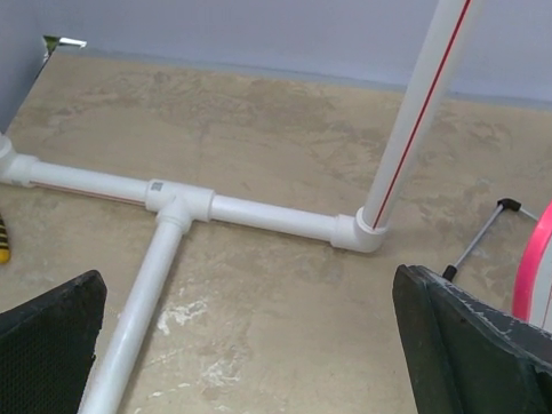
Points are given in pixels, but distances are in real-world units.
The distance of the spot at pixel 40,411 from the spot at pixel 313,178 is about 47.1 cm.
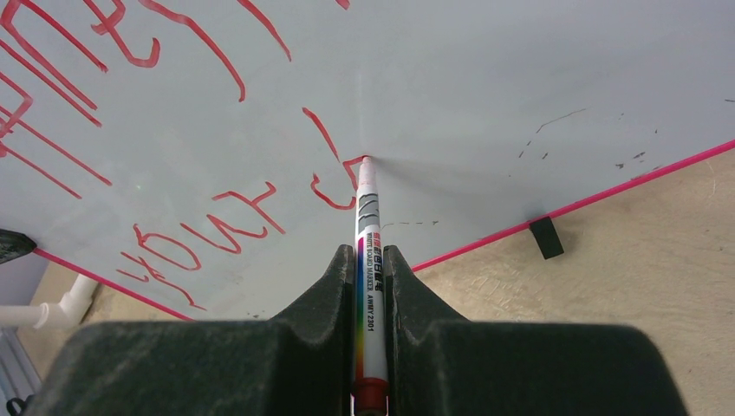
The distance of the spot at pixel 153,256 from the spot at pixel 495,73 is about 24.5 cm.
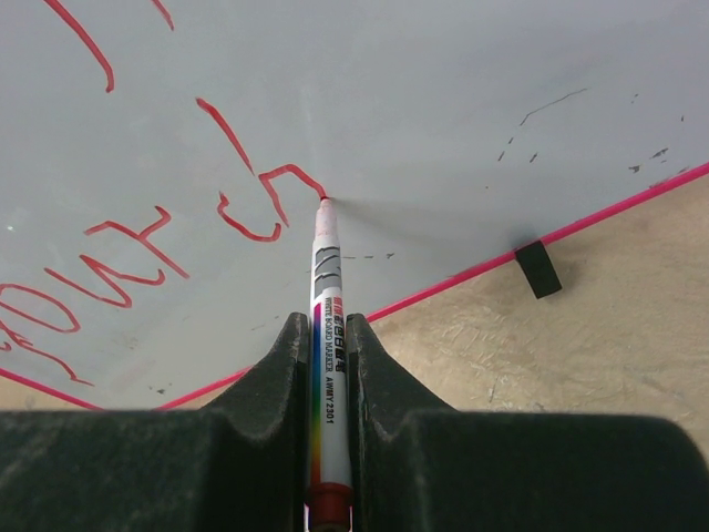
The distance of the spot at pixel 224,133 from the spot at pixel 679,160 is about 18.1 cm.
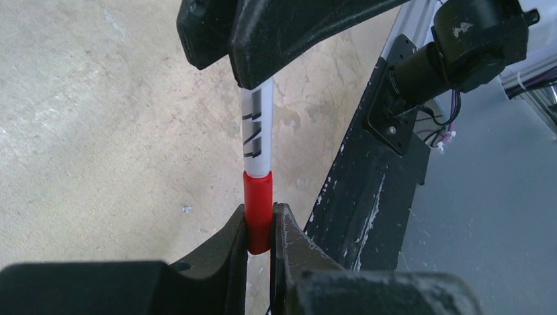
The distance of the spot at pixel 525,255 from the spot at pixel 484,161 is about 15.2 cm.
